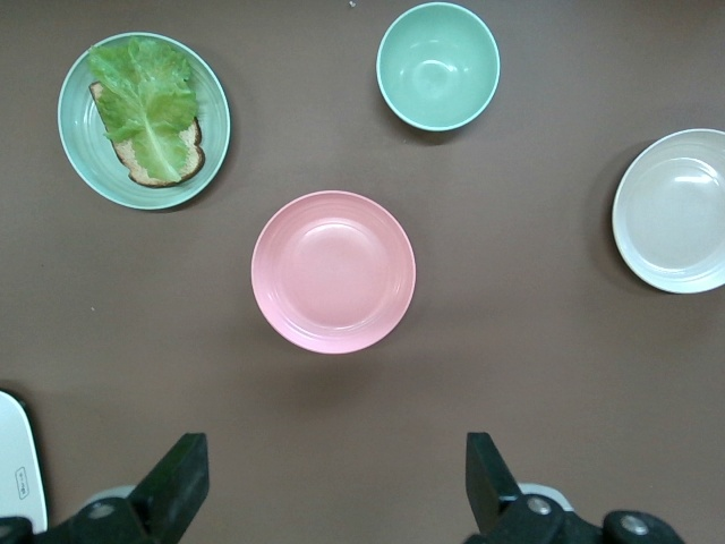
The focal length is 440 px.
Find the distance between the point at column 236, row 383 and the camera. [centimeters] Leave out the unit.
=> 57
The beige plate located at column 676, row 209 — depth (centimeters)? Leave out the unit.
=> 53
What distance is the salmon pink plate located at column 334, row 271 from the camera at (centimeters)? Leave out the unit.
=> 55
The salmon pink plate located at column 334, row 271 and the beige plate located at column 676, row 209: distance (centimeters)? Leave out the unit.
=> 43
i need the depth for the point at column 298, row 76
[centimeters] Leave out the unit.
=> 52
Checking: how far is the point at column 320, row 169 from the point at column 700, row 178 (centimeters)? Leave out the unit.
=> 46
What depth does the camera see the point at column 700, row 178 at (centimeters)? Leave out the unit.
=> 53
